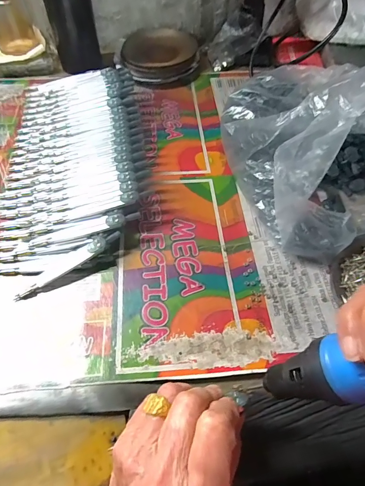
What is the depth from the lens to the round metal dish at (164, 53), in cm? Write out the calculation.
Edges: (120, 56), (198, 56)
Real size across the view ≈ 12.8 cm
Size in the image = 198 - 120 = 78 px
Focal length ≈ 330 px
Distance = focal length · real size / size in the image = 330 · 12.8 / 78 = 54.2 cm
